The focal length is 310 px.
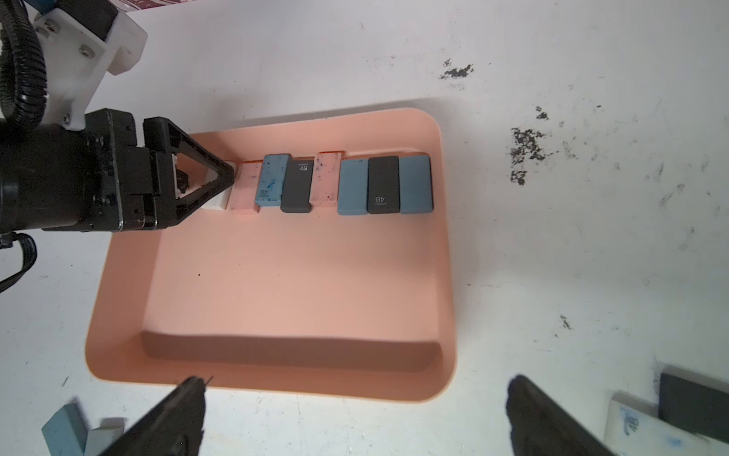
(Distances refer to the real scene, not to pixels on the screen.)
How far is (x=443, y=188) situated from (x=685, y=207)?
0.168m

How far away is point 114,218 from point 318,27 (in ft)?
0.871

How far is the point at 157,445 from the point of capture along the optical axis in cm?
7.3

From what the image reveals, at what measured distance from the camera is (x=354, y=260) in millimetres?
247

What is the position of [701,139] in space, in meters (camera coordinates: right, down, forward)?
(0.245, -0.060, 0.227)

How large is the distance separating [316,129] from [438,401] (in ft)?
0.689

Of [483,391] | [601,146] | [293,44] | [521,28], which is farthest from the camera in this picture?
[293,44]

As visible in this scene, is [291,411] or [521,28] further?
[521,28]

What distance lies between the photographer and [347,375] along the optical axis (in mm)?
220

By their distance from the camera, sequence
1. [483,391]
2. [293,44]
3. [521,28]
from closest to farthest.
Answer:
[483,391]
[521,28]
[293,44]

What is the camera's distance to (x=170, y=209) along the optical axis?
196 mm

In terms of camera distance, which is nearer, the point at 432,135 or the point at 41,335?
the point at 432,135

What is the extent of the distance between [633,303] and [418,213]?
151mm

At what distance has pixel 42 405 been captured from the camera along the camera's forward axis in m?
0.264

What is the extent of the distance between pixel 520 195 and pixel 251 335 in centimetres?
23.6

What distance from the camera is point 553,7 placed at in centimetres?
27.8

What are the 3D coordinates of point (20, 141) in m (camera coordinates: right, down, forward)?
(-0.176, -0.041, 0.150)

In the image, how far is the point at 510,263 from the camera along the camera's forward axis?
228 mm

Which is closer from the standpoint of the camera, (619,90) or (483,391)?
(483,391)

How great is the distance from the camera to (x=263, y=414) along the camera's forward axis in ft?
0.758

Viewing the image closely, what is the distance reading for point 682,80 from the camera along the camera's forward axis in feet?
0.789

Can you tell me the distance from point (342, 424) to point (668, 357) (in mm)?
213

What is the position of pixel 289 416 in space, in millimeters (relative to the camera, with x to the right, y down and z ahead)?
(-55, 129, 228)
